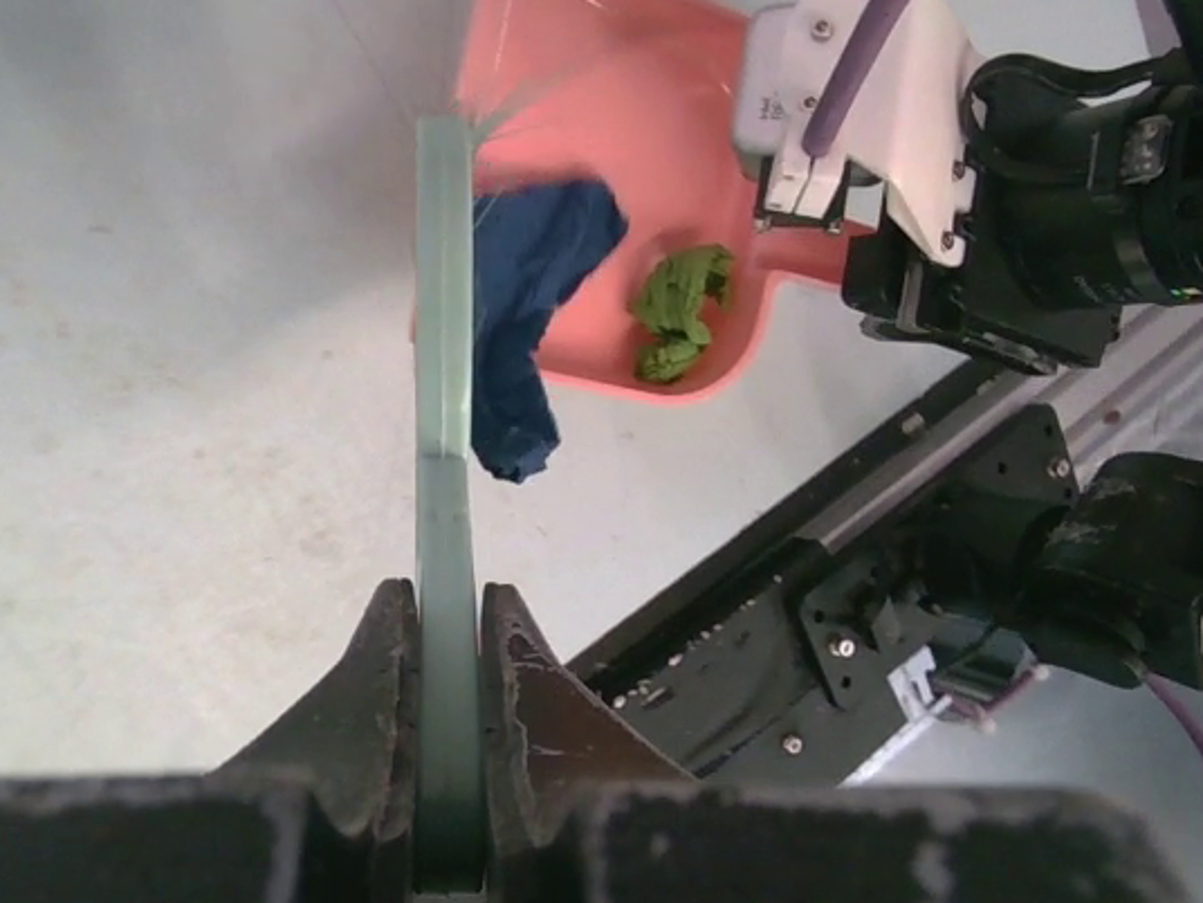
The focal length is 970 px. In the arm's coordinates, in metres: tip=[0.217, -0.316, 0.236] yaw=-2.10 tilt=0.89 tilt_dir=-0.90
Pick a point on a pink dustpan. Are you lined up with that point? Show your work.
Pink dustpan: pixel (598, 52)
Spot straight below the gripper: (216, 495)
Error right in the picture ≈ 0.139 m
Error up in the picture ≈ 0.167 m
Picture right, in the arm's axes = (cos(yaw), sin(yaw)) = (cos(-2.10), sin(-2.10)) = (-0.505, -0.863)
Picture up, in the arm's axes = (-sin(yaw), cos(yaw)) = (0.863, -0.505)
Move = error right · picture right + error up · picture up = 0.139 · (-0.505, -0.863) + 0.167 · (0.863, -0.505) = (0.074, -0.204) m
Goal = tip + move = (0.217, -0.316) + (0.074, -0.204) = (0.291, -0.520) m
Distance to move = √(0.074² + (-0.204)²) = 0.217 m
Lined up (within 0.02 m)? 0.217 ≥ 0.02, so no
